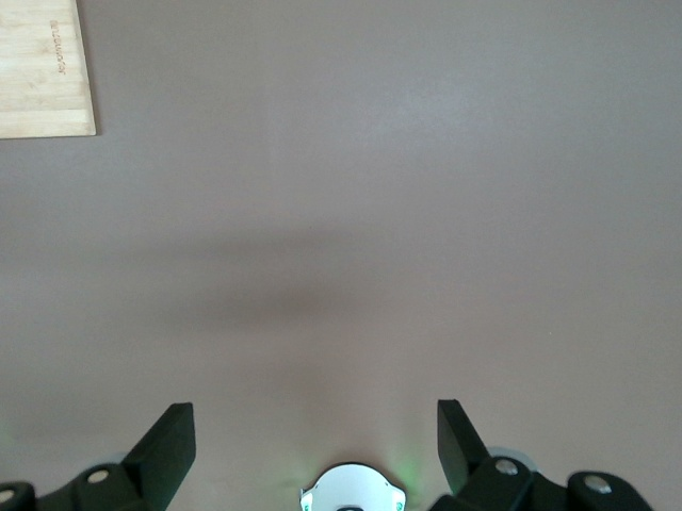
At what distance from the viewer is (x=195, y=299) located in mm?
675

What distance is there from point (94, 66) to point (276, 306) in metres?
0.447

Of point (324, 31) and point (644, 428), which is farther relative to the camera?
point (644, 428)

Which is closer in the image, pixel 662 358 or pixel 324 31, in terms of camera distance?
pixel 324 31

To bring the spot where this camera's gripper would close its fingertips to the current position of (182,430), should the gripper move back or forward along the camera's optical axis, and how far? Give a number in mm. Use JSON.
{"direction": "back", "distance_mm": 24}

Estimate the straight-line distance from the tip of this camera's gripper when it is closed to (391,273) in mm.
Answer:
497

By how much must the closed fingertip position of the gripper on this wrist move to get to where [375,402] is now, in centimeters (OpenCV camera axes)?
(6.5, 19.0, 54.1)

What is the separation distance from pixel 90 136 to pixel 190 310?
307 mm

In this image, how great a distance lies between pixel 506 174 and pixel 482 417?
41.0 cm

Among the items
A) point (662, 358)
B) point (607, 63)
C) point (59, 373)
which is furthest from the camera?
point (59, 373)

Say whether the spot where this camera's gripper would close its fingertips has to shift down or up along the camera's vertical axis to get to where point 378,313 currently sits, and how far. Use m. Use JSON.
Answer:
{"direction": "down", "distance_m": 0.031}

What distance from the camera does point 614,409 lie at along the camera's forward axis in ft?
2.261

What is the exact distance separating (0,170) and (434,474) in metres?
0.877

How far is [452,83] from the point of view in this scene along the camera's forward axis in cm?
58.6

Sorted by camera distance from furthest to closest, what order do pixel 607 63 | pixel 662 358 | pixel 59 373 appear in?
pixel 59 373
pixel 662 358
pixel 607 63

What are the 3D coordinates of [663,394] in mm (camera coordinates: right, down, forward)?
(532, 229, 680)

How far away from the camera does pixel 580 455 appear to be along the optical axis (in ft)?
2.332

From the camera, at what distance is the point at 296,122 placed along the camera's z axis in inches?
23.88

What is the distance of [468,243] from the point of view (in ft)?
2.089

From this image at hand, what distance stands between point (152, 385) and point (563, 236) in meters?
0.721

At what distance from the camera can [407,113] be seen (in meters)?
0.598

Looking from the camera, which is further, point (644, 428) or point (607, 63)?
point (644, 428)

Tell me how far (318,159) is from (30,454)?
2.479 ft

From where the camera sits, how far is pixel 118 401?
28.49 inches

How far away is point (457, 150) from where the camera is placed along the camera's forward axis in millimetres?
606

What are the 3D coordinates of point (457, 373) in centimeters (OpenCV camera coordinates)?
(19.0, 19.4, 68.6)

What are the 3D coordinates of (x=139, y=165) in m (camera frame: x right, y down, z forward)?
(-0.314, -0.141, 0.629)
